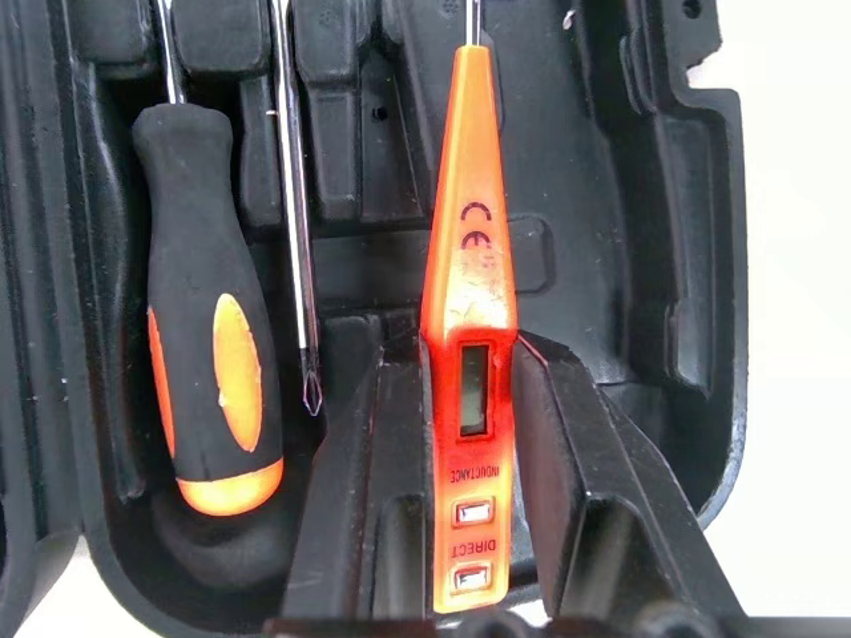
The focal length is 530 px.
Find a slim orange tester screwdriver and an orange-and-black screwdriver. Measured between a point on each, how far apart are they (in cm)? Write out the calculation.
Slim orange tester screwdriver: pixel (468, 266), depth ≈ 9.2 cm
Orange-and-black screwdriver: pixel (208, 346), depth ≈ 10.1 cm
Gap in the image plane ≈ 5.1 cm
Depth gap = 10.1 - 9.2 = 0.9 cm
Total distance = sqrt(gap in the image plane^2 + depth gap^2) = sqrt(5.1^2 + 0.9^2) = 5.2 cm
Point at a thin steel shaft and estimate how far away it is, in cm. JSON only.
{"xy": [297, 241], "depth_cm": 10.9}
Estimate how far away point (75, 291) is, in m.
0.09
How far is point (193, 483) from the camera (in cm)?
10.2
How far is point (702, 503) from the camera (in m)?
0.12
